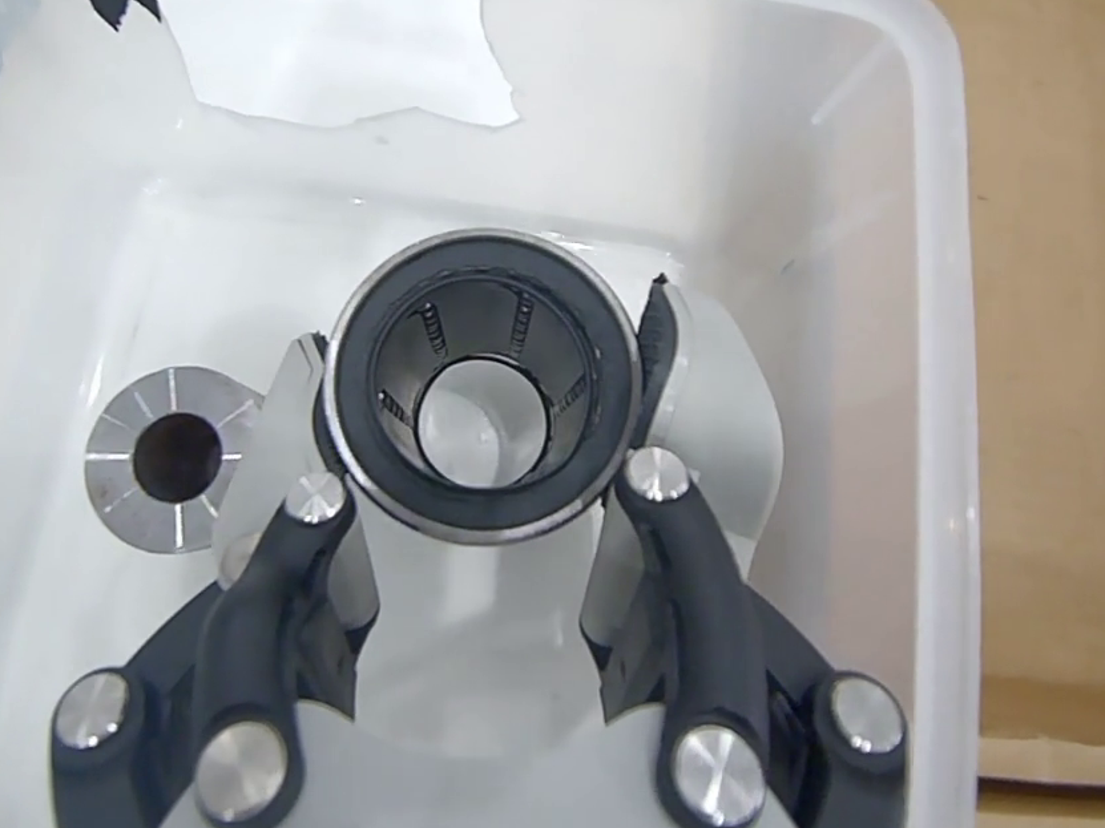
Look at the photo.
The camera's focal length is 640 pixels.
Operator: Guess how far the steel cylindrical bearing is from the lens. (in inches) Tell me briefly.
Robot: Depth: 4.1 inches.
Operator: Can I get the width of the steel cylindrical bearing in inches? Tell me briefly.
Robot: Maybe 2.0 inches.
